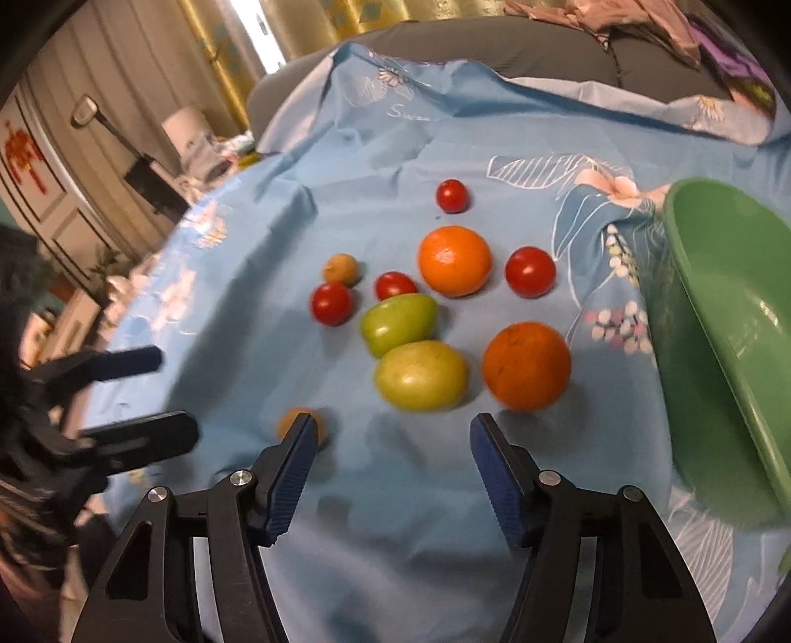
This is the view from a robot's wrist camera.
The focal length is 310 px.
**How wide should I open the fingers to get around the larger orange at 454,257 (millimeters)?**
~43 mm.

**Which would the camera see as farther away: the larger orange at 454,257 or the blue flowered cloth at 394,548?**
The larger orange.

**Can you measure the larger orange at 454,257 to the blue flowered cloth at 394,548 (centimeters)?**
~14.6 cm.

